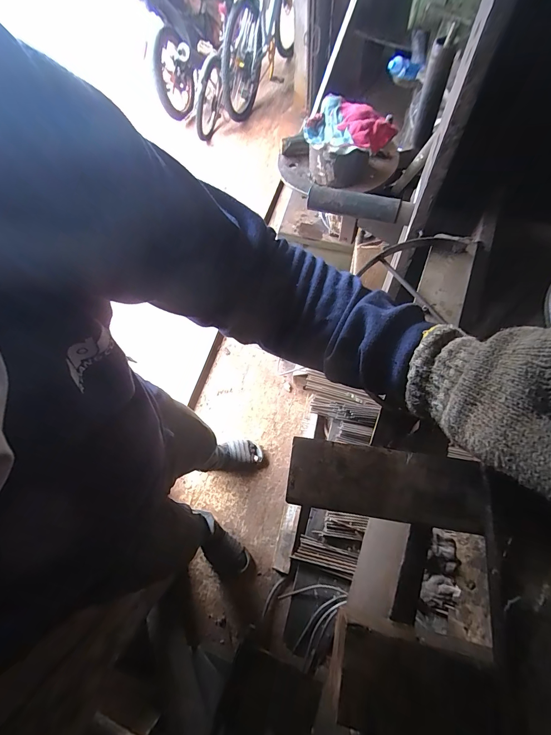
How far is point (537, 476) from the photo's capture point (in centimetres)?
14.7

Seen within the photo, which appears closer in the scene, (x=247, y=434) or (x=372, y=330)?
(x=372, y=330)

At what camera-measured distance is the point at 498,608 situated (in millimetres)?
197

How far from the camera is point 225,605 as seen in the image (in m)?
1.025

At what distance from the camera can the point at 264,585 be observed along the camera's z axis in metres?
1.032

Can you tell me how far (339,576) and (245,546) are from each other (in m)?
0.481

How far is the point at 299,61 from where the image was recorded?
209.8 cm

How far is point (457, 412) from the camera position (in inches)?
7.19

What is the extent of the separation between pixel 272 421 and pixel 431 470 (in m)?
1.078

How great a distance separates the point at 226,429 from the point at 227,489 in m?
0.237

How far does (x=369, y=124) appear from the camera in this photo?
549 mm

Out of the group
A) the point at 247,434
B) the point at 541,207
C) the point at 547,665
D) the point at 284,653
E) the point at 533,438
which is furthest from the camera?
the point at 247,434

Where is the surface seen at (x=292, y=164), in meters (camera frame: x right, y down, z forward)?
(0.035, -0.419, 0.659)

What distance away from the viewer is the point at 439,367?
205 mm

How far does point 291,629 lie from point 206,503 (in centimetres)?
57.4

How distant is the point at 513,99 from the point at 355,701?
0.552 m

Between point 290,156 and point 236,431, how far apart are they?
0.964m

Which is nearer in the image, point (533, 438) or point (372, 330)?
point (533, 438)

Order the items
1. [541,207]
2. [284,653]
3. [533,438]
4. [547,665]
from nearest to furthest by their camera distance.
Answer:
[533,438], [547,665], [541,207], [284,653]

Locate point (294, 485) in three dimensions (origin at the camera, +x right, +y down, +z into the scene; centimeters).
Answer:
(1.4, 8.9, 24.0)

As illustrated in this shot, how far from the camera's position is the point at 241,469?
1218 millimetres

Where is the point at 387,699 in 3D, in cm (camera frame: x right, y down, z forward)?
(6.5, 19.4, 18.6)

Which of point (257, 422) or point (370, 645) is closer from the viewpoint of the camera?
point (370, 645)
